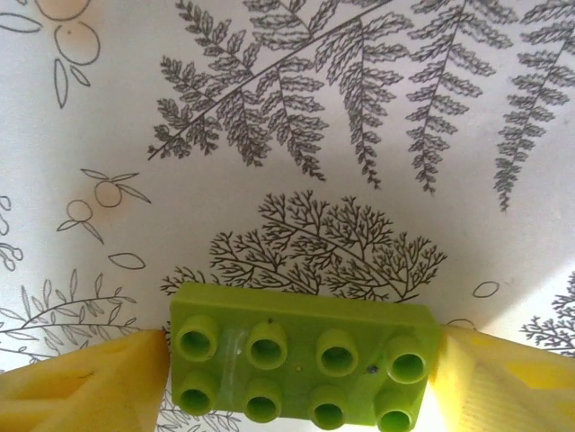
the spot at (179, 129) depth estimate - 0.08 meters.
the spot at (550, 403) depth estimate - 0.06 meters.
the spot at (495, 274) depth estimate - 0.09 meters.
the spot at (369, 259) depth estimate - 0.09 meters.
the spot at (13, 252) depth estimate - 0.09 meters.
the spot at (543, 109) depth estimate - 0.07 meters.
